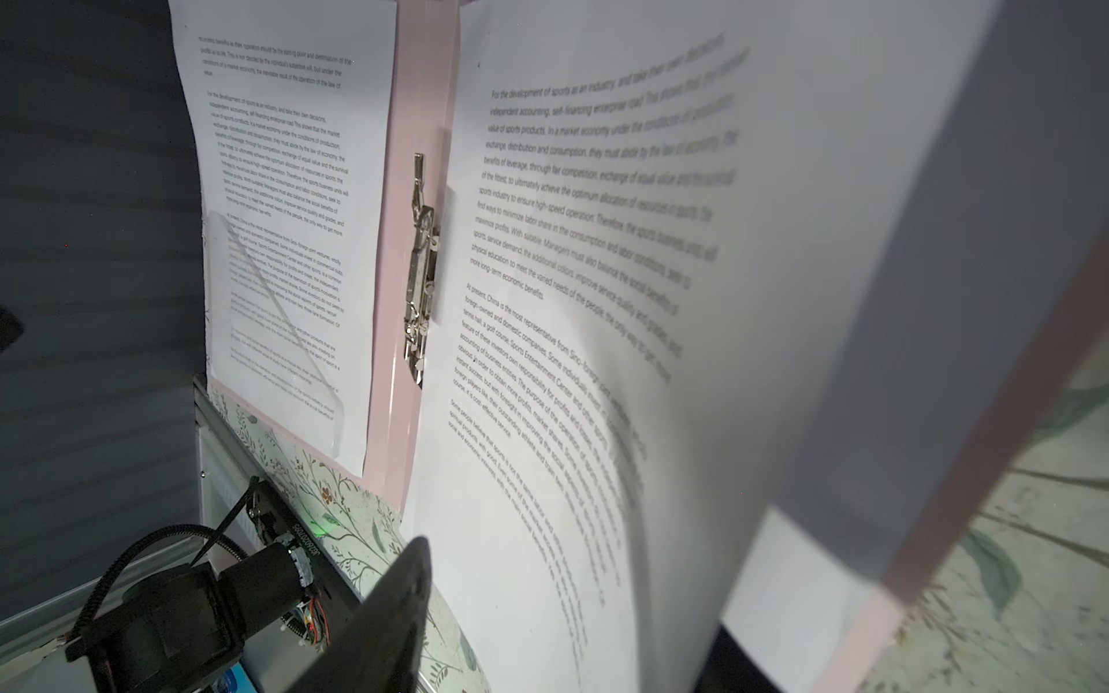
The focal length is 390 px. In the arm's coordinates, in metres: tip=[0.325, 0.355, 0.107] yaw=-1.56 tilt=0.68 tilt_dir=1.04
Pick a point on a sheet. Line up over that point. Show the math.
Sheet: pixel (286, 68)
Going straight down, the gripper lands at: (639, 449)
Gap right in the picture ~ -0.246 m
Gap up in the picture ~ 0.196 m
Picture right, in the arm's axes = (cos(yaw), sin(yaw)) = (cos(-1.56), sin(-1.56)) = (0.011, -1.000)
Picture up, in the arm's axes = (-sin(yaw), cos(yaw)) = (1.000, 0.011)
Move = gap right * picture right + gap up * picture up = -0.246 * (0.011, -1.000) + 0.196 * (1.000, 0.011) = (0.193, 0.248) m
Target = tip + move = (0.325, 0.355) + (0.193, 0.248) = (0.518, 0.603) m
Length of the move = sqrt(0.193**2 + 0.248**2) = 0.314 m
Lined up before moving (within 0.02 m)? 0.314 >= 0.02, so no
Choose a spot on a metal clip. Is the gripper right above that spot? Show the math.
Metal clip: pixel (425, 249)
Going straight down, the gripper lands at: (639, 449)
Gap right in the picture ~ -0.133 m
Gap up in the picture ~ 0.080 m
Picture right, in the arm's axes = (cos(yaw), sin(yaw)) = (cos(-1.56), sin(-1.56)) = (0.011, -1.000)
Picture up, in the arm's axes = (-sin(yaw), cos(yaw)) = (1.000, 0.011)
Move = gap right * picture right + gap up * picture up = -0.133 * (0.011, -1.000) + 0.080 * (1.000, 0.011) = (0.079, 0.134) m
Target = tip + move = (0.325, 0.355) + (0.079, 0.134) = (0.404, 0.489) m
Length of the move = sqrt(0.079**2 + 0.134**2) = 0.156 m
Lined up (within 0.02 m)? 0.156 >= 0.02, so no
